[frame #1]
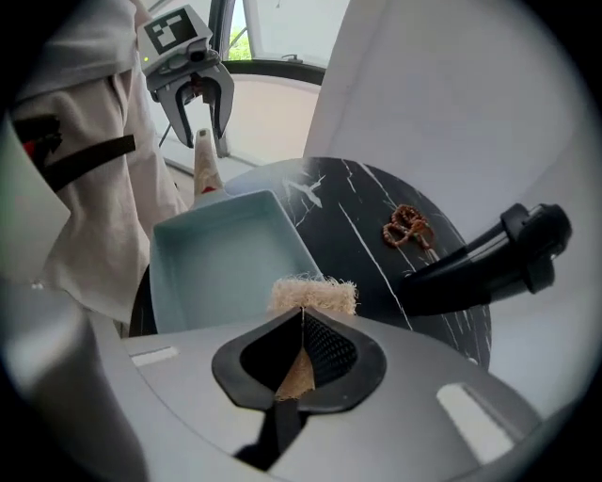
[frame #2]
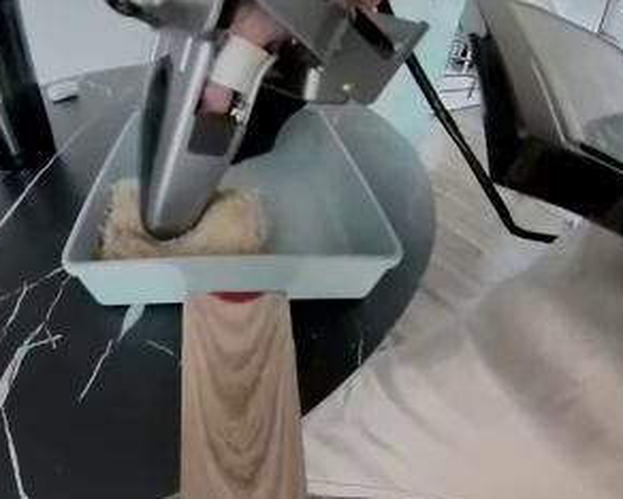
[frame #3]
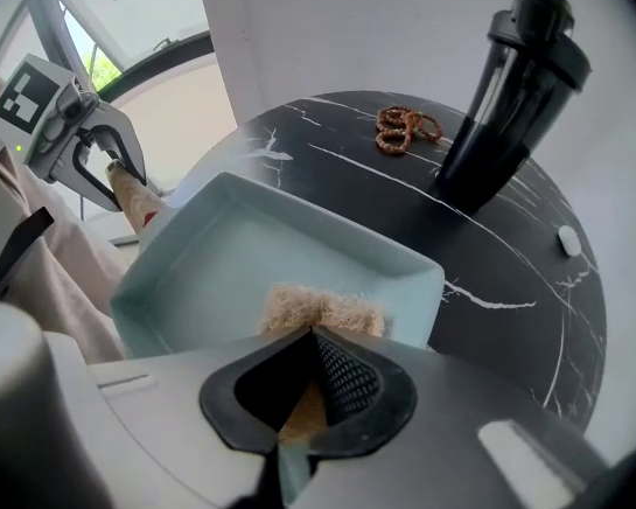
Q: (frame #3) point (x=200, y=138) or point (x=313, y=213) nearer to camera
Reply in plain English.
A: Weighing point (x=200, y=138) against point (x=313, y=213) for camera distance, the nearer is point (x=313, y=213).
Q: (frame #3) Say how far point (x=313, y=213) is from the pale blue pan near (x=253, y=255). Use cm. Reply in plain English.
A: The estimated distance from the pale blue pan near (x=253, y=255) to point (x=313, y=213) is 6.2 centimetres.
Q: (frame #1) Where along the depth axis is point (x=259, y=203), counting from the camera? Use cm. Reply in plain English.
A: From the lens, point (x=259, y=203) is about 18.2 centimetres away.
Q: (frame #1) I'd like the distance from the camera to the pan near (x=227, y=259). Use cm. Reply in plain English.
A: The camera sees the pan near (x=227, y=259) at a depth of 15.9 centimetres.
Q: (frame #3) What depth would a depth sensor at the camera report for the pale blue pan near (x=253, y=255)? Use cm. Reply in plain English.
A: From where the picture was taken, the pale blue pan near (x=253, y=255) is about 14.4 centimetres away.
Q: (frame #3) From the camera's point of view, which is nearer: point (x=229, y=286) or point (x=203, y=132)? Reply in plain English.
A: Between point (x=229, y=286) and point (x=203, y=132), the one that comes first in depth is point (x=229, y=286).
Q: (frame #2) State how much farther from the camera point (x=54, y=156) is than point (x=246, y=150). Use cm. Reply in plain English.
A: Depth-wise, point (x=54, y=156) exceeds point (x=246, y=150) by 8.2 centimetres.
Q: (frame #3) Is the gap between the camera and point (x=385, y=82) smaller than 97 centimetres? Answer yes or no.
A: yes
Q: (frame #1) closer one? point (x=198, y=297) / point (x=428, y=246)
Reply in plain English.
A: Comparing how far point (x=198, y=297) and point (x=428, y=246) are from the camera, the nearer is point (x=198, y=297).
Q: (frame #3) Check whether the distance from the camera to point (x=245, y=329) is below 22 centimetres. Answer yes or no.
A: yes
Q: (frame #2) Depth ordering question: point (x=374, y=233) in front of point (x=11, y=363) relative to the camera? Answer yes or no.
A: no
